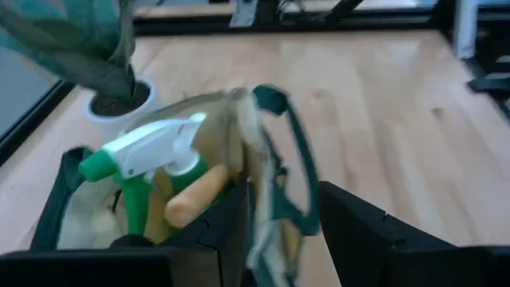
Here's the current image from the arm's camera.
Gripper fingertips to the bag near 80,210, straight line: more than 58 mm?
Yes.
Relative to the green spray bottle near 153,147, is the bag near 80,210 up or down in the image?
Down.
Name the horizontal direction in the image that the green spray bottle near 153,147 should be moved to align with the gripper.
Right.
